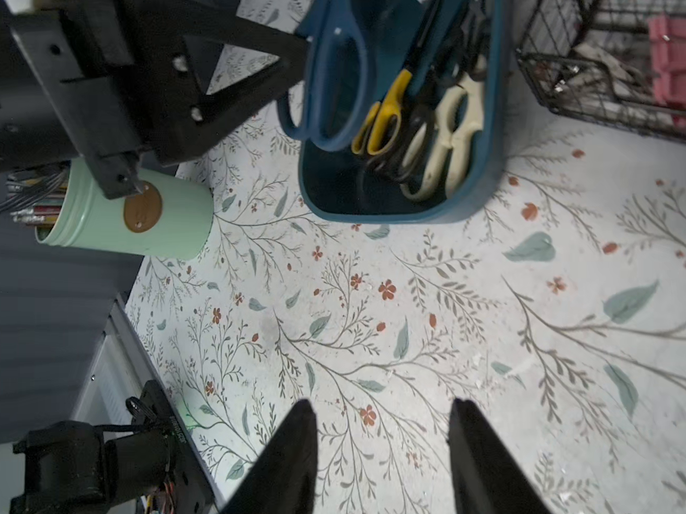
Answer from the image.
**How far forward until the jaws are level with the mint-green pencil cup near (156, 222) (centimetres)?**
about 31.3 centimetres

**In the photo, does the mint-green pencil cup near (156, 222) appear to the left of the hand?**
yes

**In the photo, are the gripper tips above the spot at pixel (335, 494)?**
yes

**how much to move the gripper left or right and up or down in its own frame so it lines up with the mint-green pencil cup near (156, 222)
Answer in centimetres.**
28.1 centimetres to the left and 10.7 centimetres down

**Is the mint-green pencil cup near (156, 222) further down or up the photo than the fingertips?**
up

